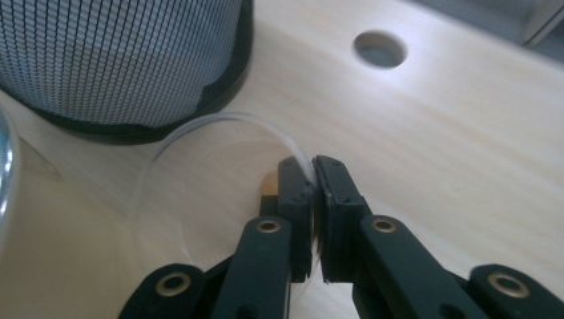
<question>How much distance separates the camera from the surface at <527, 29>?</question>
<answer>approx. 127.7 cm</answer>
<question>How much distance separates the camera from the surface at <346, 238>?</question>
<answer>approx. 7.7 cm</answer>
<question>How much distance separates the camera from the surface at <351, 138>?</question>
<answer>approx. 22.3 cm</answer>
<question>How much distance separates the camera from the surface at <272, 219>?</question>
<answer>approx. 7.4 cm</answer>
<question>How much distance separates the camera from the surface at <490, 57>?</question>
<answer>approx. 26.9 cm</answer>
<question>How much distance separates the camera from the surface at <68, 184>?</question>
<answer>approx. 19.6 cm</answer>
